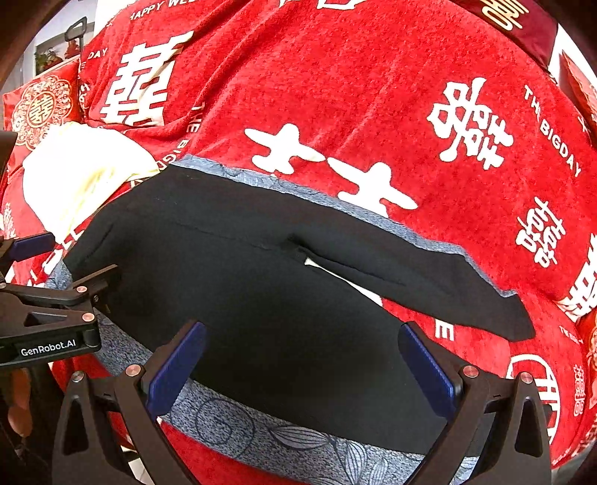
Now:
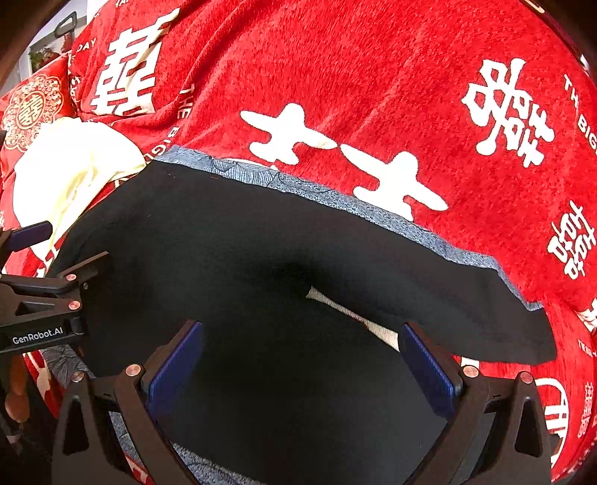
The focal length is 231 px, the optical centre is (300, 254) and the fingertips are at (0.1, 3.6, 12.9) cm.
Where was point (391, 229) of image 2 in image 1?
[369, 221]
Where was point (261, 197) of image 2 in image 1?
[265, 196]
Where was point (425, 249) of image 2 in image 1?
[398, 238]
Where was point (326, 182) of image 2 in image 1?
[316, 187]
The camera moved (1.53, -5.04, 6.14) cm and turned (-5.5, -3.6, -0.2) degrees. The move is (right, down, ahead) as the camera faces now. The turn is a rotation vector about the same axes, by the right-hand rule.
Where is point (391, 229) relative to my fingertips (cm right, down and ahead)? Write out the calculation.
Same point in image 1: (369, 221)
Lens distortion: small
With the camera's turn undone = (369, 221) rotated by (5.5, 3.6, 0.2) degrees = (387, 197)
Shift in y = 197 - 229 = -32 px
Pixels from centre = 197 - 254 = -57 px
Depth = (focal length * move down - pixels from centre * move ahead) / shift = (231 * (-5.04) - (-57) * 6.14) / (-32) = (-1164.24 - (-349.98)) / (-32) = -814.26 / (-32) = 25.4 cm
Right of the camera ~ 10.6 cm
Down from the camera ~ -2.9 cm
Offset = (right, down, depth) - fingertips = (10.6, -2.9, 25.4) - (0.1, 3.6, 12.9) = (10.5, -6.5, 12.5) cm
If I closed now, would that point be between the fingertips? no
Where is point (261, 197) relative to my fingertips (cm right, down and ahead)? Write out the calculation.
Same point in image 1: (265, 196)
Lens distortion: small
With the camera's turn undone = (265, 196) rotated by (5.5, 3.6, 0.2) degrees = (279, 172)
Shift in y = 172 - 197 = -25 px
Pixels from centre = 172 - 254 = -82 px
Depth = (focal length * move down - pixels from centre * move ahead) / shift = (231 * (-5.04) - (-82) * 6.14) / (-25) = (-1164.24 - (-503.48)) / (-25) = -660.76 / (-25) = 26.4 cm
Right of the camera ~ -4.6 cm
Down from the camera ~ -6.6 cm
Offset = (right, down, depth) - fingertips = (-4.6, -6.6, 26.4) - (0.1, 3.6, 12.9) = (-4.7, -10.2, 13.5) cm
If I closed now, would that point be between the fingertips? no
